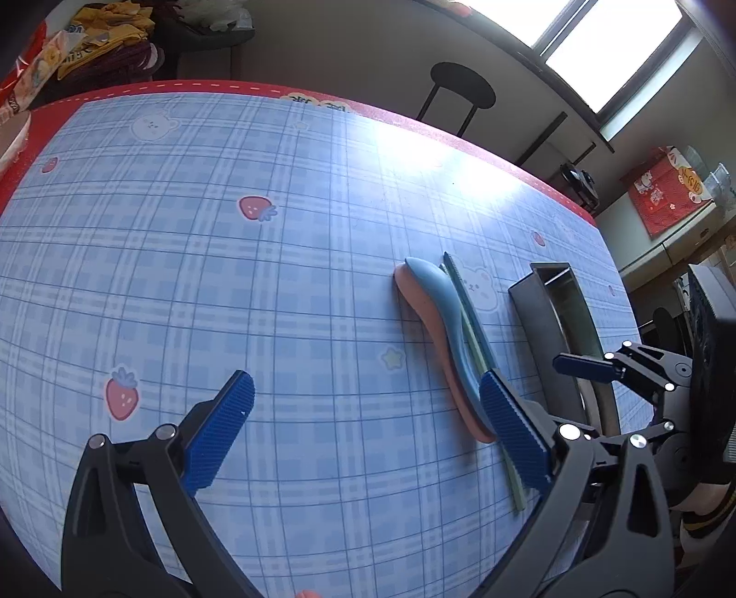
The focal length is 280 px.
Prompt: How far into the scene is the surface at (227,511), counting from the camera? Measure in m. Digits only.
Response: 0.106

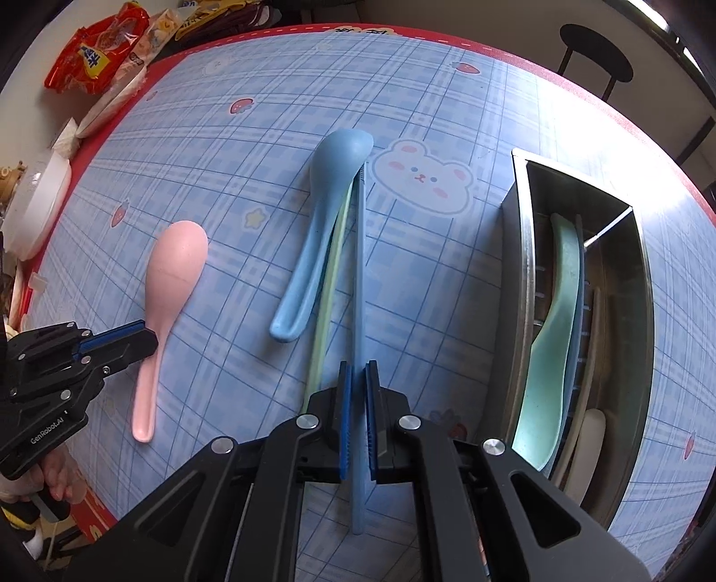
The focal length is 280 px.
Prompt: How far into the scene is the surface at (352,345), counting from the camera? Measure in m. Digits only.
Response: 0.136

